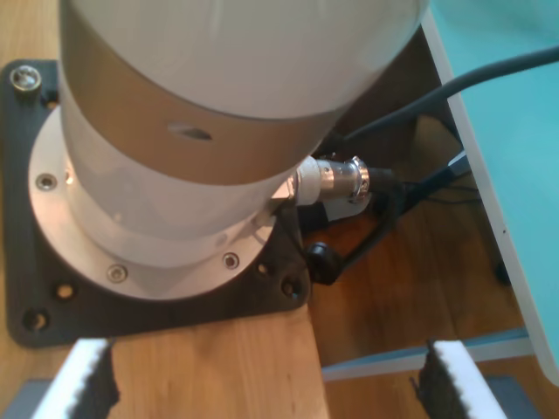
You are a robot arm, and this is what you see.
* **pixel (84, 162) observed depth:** 16.0 cm
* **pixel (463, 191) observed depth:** 131.6 cm
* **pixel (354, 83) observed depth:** 10.2 cm
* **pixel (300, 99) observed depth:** 10.2 cm
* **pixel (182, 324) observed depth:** 24.7 cm
